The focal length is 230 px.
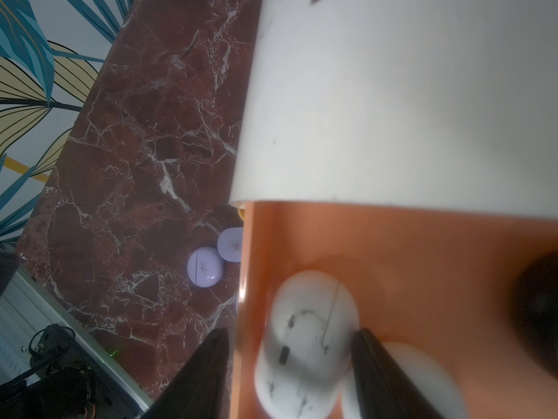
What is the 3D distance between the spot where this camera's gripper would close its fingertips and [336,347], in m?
0.019

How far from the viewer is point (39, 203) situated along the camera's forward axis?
434 millimetres

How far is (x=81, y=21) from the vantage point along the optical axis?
41.9 centimetres

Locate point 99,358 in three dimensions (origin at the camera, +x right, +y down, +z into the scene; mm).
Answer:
(-270, 210, 370)

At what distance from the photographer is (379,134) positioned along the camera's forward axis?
0.147 ft

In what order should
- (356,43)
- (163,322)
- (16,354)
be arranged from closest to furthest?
(356,43) < (163,322) < (16,354)

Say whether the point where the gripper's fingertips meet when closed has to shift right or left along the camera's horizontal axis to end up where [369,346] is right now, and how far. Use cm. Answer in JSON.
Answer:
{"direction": "right", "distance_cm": 2.7}

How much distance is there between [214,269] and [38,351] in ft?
1.099

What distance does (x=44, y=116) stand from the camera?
437 mm

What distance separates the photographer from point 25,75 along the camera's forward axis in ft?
1.296

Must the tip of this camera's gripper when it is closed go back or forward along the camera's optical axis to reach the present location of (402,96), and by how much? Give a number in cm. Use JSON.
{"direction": "back", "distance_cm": 5.1}

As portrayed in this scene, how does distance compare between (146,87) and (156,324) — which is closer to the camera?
(156,324)

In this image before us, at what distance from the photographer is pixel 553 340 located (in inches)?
3.02

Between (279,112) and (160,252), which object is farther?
(160,252)

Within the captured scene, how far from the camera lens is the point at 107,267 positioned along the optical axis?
38.2cm

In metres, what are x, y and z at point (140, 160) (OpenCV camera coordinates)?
(-0.219, -0.073, 0.381)

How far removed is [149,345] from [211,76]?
0.379 meters

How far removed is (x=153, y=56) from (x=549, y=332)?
0.510 meters

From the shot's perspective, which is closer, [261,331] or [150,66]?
[261,331]

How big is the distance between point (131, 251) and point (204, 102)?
240 millimetres

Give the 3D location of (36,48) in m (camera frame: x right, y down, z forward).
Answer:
(-0.389, -0.241, 0.391)

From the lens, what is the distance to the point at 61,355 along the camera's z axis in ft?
1.236

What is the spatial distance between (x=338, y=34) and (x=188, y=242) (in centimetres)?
33.9

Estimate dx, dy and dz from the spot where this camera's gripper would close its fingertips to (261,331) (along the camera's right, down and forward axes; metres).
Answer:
(-0.013, 0.006, 0.020)

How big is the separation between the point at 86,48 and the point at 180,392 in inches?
23.39

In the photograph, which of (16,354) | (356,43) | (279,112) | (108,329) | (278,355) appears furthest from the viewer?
(16,354)

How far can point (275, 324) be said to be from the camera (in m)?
0.100
